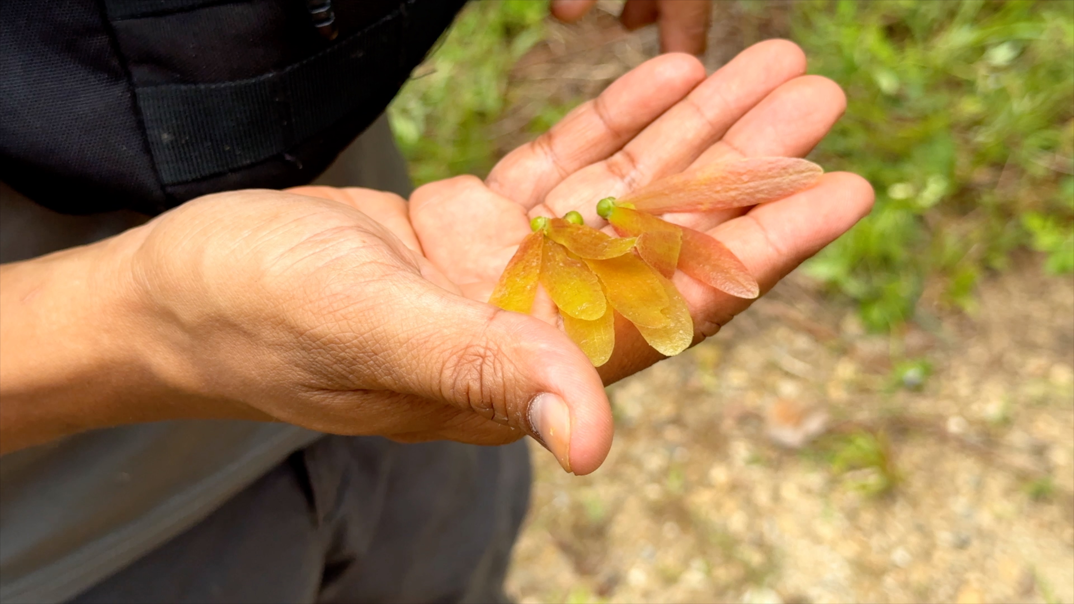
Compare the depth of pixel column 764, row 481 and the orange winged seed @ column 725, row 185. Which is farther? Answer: Pixel column 764, row 481.
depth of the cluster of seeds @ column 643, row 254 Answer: 0.253m.
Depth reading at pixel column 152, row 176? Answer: 0.238m.
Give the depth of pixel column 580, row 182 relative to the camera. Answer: 0.297m.
